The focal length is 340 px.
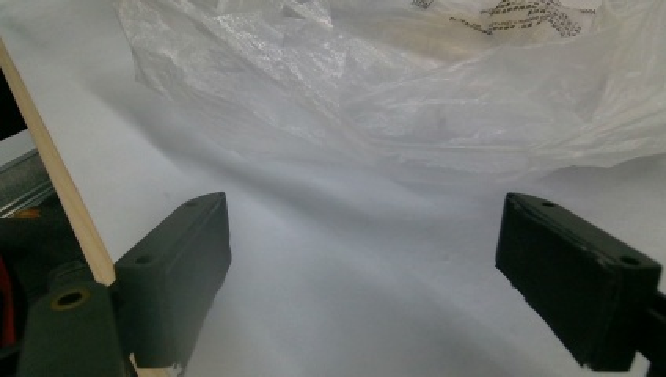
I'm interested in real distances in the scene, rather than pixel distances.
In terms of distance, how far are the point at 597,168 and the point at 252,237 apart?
0.17 m

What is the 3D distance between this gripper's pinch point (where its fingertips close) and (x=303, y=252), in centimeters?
5.2

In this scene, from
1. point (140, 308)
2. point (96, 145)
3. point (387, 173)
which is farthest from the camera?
point (96, 145)

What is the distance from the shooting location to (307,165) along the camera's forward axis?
0.19 metres

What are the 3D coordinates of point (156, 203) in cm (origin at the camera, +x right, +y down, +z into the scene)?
(-9.5, 0.8, 18.4)

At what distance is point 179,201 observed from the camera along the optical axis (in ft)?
0.60

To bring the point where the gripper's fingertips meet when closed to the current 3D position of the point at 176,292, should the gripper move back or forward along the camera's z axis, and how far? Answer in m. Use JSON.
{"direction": "back", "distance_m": 0.044}

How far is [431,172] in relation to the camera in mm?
174

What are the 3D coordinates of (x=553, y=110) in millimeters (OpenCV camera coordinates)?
(118, -41, 181)

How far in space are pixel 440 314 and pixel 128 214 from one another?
0.16m

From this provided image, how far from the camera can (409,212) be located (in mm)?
161

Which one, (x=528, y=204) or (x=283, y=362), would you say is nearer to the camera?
(x=528, y=204)

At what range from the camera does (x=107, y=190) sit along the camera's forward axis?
19.5cm

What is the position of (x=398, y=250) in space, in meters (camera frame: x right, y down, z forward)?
(0.029, 0.027, 0.149)

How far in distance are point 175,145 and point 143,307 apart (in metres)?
0.17

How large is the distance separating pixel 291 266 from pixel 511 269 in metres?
0.09

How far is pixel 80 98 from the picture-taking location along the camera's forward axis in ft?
0.85

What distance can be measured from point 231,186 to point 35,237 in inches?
9.84

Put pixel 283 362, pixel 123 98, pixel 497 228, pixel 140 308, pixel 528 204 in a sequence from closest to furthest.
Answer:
pixel 140 308 < pixel 528 204 < pixel 283 362 < pixel 497 228 < pixel 123 98

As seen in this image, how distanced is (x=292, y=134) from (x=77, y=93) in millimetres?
197

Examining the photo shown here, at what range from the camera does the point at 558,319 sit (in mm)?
78

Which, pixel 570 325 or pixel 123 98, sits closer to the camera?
pixel 570 325

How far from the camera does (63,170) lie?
212 mm

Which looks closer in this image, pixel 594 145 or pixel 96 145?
pixel 594 145

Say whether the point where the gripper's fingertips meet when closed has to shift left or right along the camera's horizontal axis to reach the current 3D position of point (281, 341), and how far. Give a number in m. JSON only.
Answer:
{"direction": "left", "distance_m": 0.028}

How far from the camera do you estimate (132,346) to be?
0.07m

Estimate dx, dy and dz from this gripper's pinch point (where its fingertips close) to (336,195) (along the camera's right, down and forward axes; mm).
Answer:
(-7, -3, 60)
